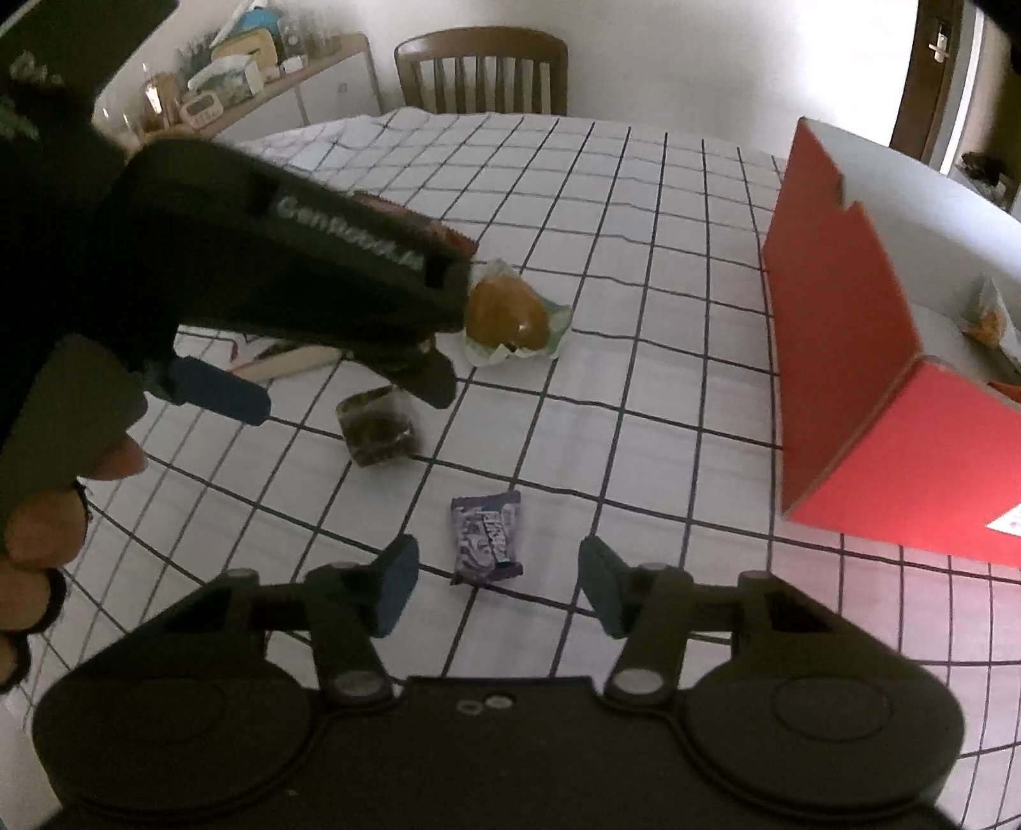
Before the grasp: does the brown cake fit within a 0.6 in grip aperture?

Nope.

The brown cake — depth?

7.8 in.

Could you estimate how far the red open box is from the camera?

5.5 in.

What is the distance between the camera and the wooden chair?

33.7 in.

